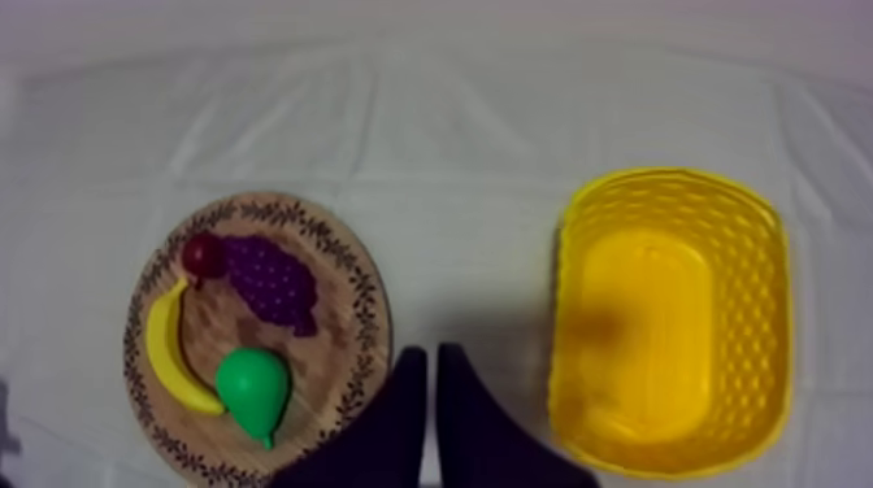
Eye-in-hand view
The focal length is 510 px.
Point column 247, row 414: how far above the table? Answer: ~0.043 meters
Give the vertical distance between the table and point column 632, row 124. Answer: ~0.000 meters
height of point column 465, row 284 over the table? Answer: ~0.000 meters
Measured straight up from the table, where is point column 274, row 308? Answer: ~0.045 meters
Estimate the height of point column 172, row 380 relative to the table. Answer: ~0.035 meters
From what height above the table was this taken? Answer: ~0.429 meters
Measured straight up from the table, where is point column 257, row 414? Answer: ~0.040 meters
